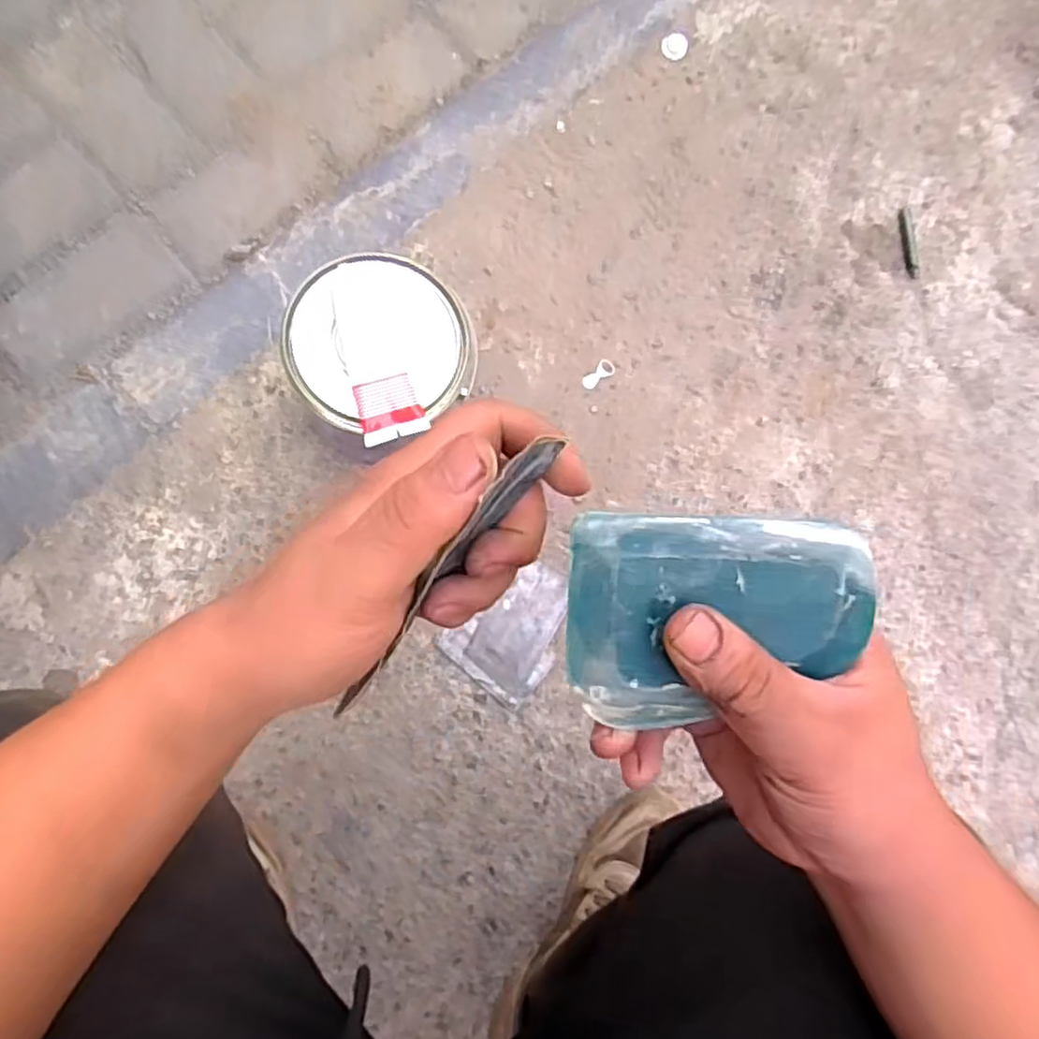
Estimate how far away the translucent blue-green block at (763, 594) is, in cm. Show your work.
Edge pixels: (566, 621), (875, 621)
Actual size ≈ 10.1 cm
Apparent size = 875 − 566 = 309 px
Focal length ≈ 710 px
Distance from the camera = focal length × actual size ÷ apparent size = 710 × 10.1 ÷ 309 = 23.2 cm
